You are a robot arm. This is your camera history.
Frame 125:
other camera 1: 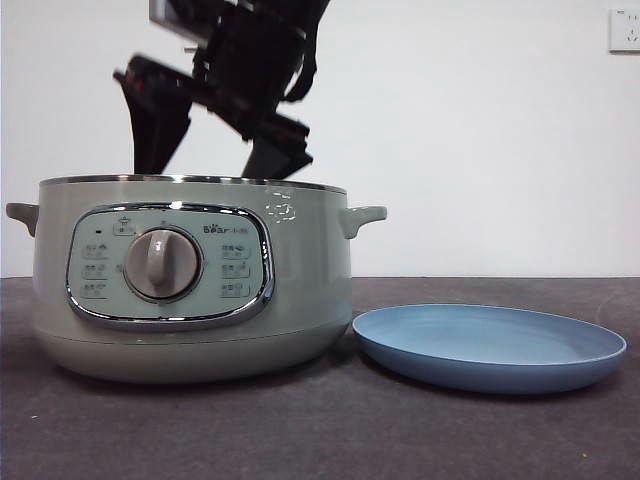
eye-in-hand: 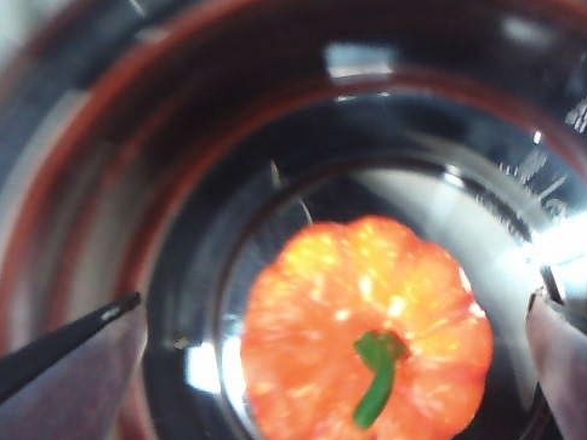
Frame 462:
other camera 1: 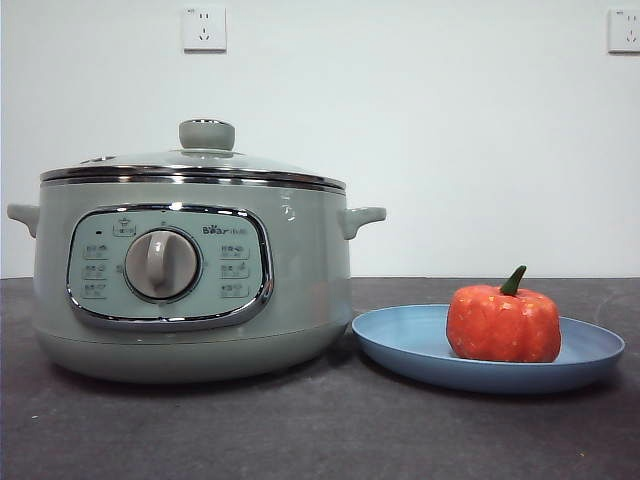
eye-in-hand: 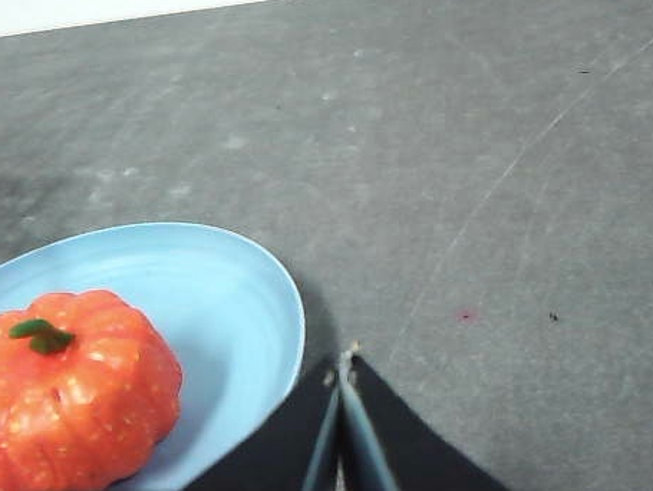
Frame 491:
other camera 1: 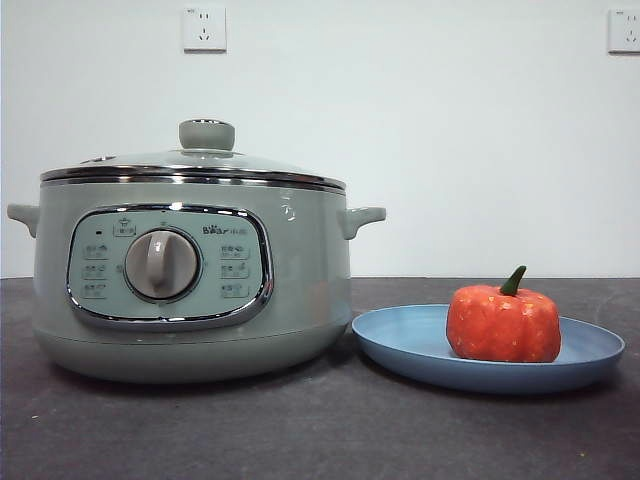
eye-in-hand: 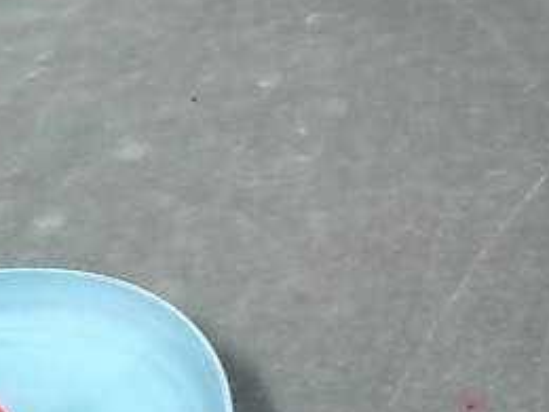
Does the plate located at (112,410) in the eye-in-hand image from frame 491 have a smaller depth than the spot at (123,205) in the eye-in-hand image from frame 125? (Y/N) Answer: N
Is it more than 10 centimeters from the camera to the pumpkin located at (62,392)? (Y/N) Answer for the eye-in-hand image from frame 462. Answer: Y
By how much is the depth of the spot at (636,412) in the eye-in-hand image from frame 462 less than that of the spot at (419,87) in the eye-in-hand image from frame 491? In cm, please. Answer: 23.8
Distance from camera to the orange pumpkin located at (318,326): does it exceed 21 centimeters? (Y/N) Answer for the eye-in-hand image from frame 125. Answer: N
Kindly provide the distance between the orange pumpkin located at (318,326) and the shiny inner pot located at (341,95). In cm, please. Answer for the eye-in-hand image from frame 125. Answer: 10.1
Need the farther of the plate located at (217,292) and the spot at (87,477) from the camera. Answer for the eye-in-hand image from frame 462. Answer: plate located at (217,292)
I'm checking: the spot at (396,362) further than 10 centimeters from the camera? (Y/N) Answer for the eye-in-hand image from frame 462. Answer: Y
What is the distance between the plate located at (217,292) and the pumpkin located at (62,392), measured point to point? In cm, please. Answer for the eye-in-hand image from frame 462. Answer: 11.5
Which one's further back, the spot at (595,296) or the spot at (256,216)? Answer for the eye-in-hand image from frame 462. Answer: spot at (256,216)
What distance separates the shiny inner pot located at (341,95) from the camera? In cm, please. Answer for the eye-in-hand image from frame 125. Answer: 20.9
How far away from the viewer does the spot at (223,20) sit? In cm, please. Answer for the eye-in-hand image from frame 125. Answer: 17.7
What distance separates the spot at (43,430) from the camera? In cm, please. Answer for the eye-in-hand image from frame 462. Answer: 21.1
